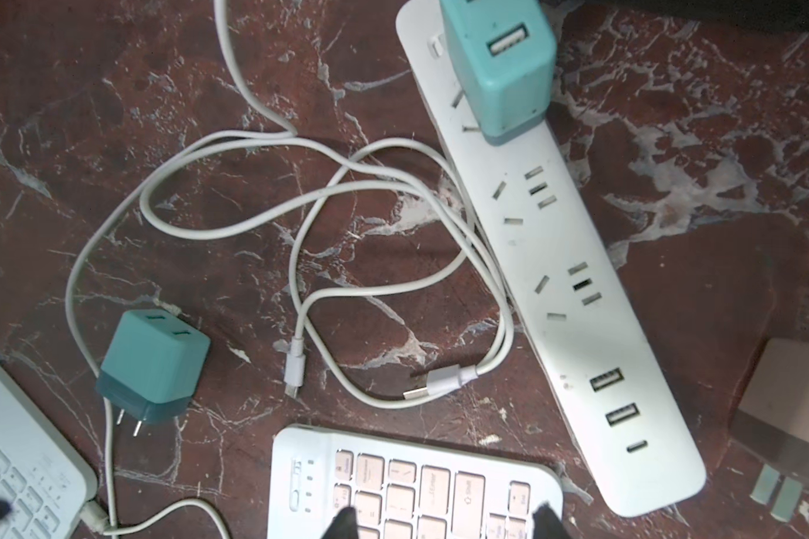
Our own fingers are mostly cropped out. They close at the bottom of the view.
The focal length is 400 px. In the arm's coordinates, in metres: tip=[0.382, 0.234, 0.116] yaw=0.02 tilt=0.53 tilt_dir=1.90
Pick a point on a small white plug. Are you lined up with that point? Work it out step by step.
Small white plug: pixel (293, 364)
Where the gripper would land: (480, 421)
Offset right in the picture ~ -0.097 m
Offset up in the picture ~ 0.025 m
Picture right, in the arm's axes = (cos(yaw), sin(yaw)) = (cos(0.02), sin(0.02)) = (1.000, 0.020)
Picture up, in the arm's axes = (-sin(yaw), cos(yaw)) = (-0.020, 1.000)
Move = offset right * picture right + offset up * picture up = -0.097 * (1.000, 0.020) + 0.025 * (-0.020, 1.000) = (-0.098, 0.023) m
New position = tip + move = (0.382, 0.234) + (-0.098, 0.023) = (0.284, 0.257) m
Length of the move = sqrt((-0.098)**2 + 0.023**2) = 0.101 m
Lined up (within 0.02 m)? 0.101 >= 0.02, so no
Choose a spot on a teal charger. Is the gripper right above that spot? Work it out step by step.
Teal charger: pixel (153, 362)
Where the gripper would land: (480, 421)
Offset right in the picture ~ -0.166 m
Offset up in the picture ~ 0.025 m
Picture right, in the arm's axes = (cos(yaw), sin(yaw)) = (cos(0.02), sin(0.02)) = (1.000, 0.020)
Picture up, in the arm's axes = (-sin(yaw), cos(yaw)) = (-0.020, 1.000)
Move = offset right * picture right + offset up * picture up = -0.166 * (1.000, 0.020) + 0.025 * (-0.020, 1.000) = (-0.167, 0.022) m
New position = tip + move = (0.382, 0.234) + (-0.167, 0.022) = (0.215, 0.256) m
Length of the move = sqrt((-0.167)**2 + 0.022**2) = 0.168 m
Lined up (within 0.02 m)? 0.168 >= 0.02, so no
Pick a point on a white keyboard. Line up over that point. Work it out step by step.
White keyboard: pixel (446, 506)
Where the gripper would land: (480, 421)
Offset right in the picture ~ -0.017 m
Offset up in the picture ~ -0.039 m
Picture right, in the arm's axes = (cos(yaw), sin(yaw)) = (cos(0.02), sin(0.02)) = (1.000, 0.020)
Picture up, in the arm's axes = (-sin(yaw), cos(yaw)) = (-0.020, 1.000)
Move = offset right * picture right + offset up * picture up = -0.017 * (1.000, 0.020) + (-0.039) * (-0.020, 1.000) = (-0.016, -0.039) m
New position = tip + move = (0.382, 0.234) + (-0.016, -0.039) = (0.366, 0.195) m
Length of the move = sqrt((-0.016)**2 + (-0.039)**2) = 0.042 m
Lined up before moving (within 0.02 m)? 0.042 >= 0.02, so no
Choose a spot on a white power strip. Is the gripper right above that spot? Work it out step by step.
White power strip: pixel (590, 345)
Where the gripper would land: (480, 421)
Offset right in the picture ~ 0.047 m
Offset up in the picture ~ 0.038 m
Picture right, in the arm's axes = (cos(yaw), sin(yaw)) = (cos(0.02), sin(0.02)) = (1.000, 0.020)
Picture up, in the arm's axes = (-sin(yaw), cos(yaw)) = (-0.020, 1.000)
Move = offset right * picture right + offset up * picture up = 0.047 * (1.000, 0.020) + 0.038 * (-0.020, 1.000) = (0.046, 0.039) m
New position = tip + move = (0.382, 0.234) + (0.046, 0.039) = (0.428, 0.273) m
Length of the move = sqrt(0.046**2 + 0.039**2) = 0.060 m
Lined up (within 0.02 m)? 0.060 >= 0.02, so no
